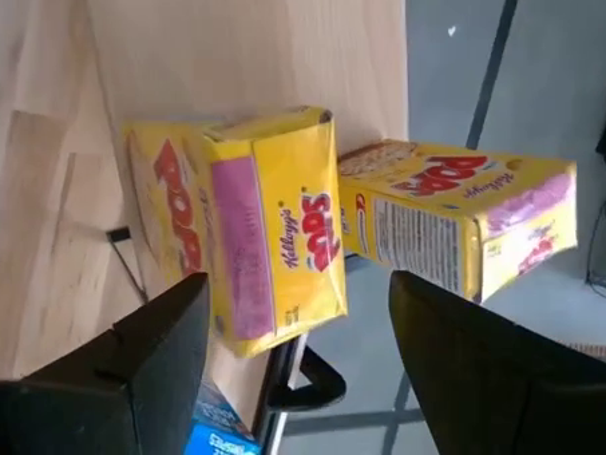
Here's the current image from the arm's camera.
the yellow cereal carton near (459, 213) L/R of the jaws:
right
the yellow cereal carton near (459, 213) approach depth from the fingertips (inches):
2.7
